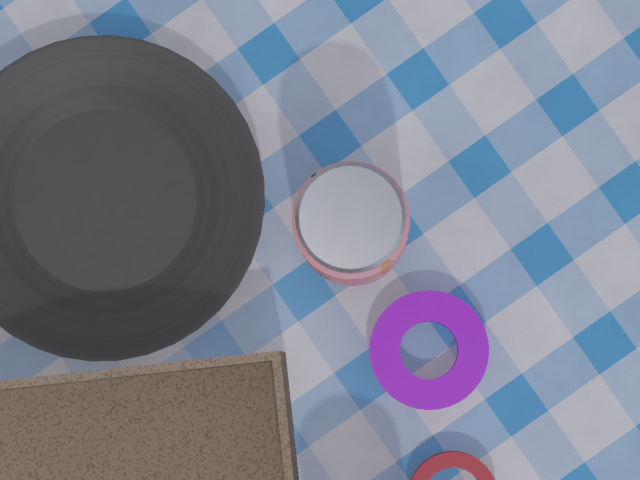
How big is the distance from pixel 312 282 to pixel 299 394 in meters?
0.063

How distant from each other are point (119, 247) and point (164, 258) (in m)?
0.026

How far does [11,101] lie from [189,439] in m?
0.212

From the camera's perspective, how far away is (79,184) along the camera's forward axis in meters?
1.292

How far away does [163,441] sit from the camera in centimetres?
128.3

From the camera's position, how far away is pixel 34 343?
4.164 ft

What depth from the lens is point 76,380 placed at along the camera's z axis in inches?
47.80

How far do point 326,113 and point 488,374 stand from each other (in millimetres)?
171

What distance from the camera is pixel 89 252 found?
1.289 metres

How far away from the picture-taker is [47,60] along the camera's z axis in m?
1.281

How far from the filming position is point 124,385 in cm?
128.5

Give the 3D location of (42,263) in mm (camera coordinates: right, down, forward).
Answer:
(-155, 13, 1289)

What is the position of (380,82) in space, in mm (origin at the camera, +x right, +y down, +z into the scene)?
(34, -88, 1295)

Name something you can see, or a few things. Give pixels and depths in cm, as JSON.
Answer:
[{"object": "plate", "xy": [120, 198], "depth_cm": 129.1}]

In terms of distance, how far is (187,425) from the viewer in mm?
1283
